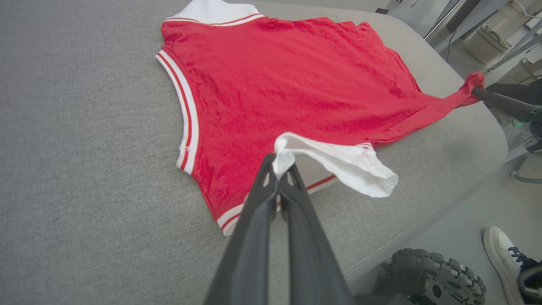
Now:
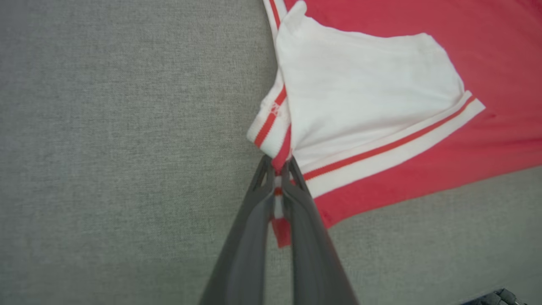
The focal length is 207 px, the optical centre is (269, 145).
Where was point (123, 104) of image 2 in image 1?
[109, 173]
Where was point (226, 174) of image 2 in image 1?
[190, 203]
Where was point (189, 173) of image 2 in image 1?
[165, 208]
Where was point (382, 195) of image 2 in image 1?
hidden
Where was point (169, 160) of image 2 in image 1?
[149, 203]
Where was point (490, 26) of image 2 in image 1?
[337, 80]
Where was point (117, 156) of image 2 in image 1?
[111, 209]
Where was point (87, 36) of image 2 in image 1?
[73, 132]
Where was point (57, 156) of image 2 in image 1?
[63, 218]
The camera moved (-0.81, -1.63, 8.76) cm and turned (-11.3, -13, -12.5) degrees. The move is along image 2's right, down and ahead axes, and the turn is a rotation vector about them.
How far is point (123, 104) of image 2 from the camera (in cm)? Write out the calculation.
In image 1: (109, 173)
Lens distortion: small
Corrected for the turn = (109, 173) rotated by (11.3, 13, 12.5) degrees = (175, 105)
Shift in x = 175 - 123 = 52 px
Pixels from centre = 175 - 269 = -94 px
Depth = (focal length × move right - pixels from centre × move ahead) / shift = (207 × (-0.81) - (-94) × 8.76) / 52 = (-167.67 - (-823.44)) / 52 = 655.77 / 52 = 12.6 cm
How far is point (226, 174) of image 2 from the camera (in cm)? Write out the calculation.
In image 1: (190, 203)
Lens distortion: small
Corrected for the turn = (190, 203) rotated by (11.3, 13, 12.5) degrees = (236, 147)
Shift in y = 147 - 174 = -27 px
Pixels from centre = 147 - 145 = 2 px
Depth = (focal length × move down - pixels from centre × move ahead) / shift = (207 × (-1.63) - 2 × 8.76) / (-27) = (-337.41 - 17.52) / (-27) = -354.93 / (-27) = 13.1 cm
